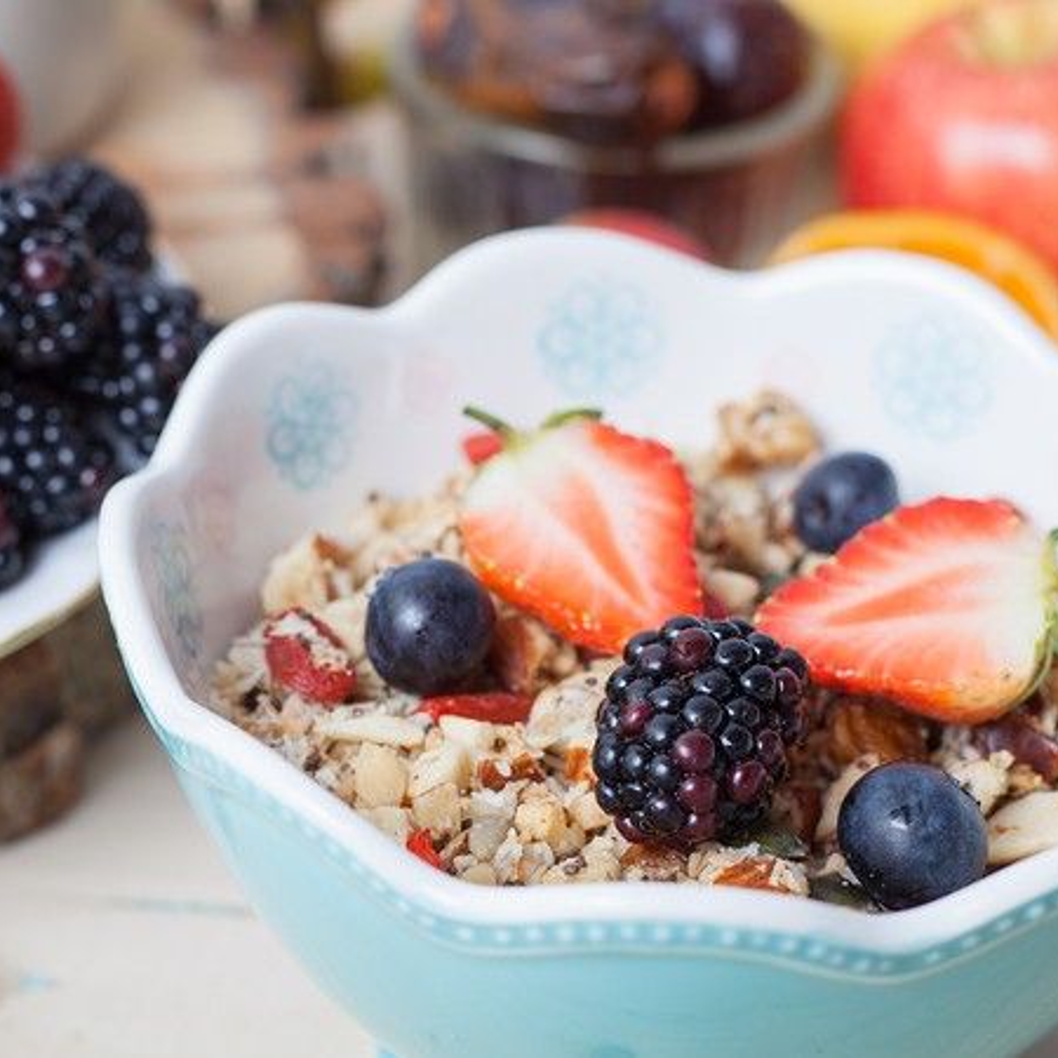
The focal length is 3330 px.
What gripper opening do I need for the blueberry at (911, 835)? Roughly is fine. 2cm
Could you tell me the width of the blackberry at (697, 730)? Roughly is fine. 2cm
how far apart the red strawberry at (929, 610) and the blueberry at (911, 835)
Roughly is fine. 4cm
What's the depth to the blackberry at (697, 730)? Roughly is fine. 36cm
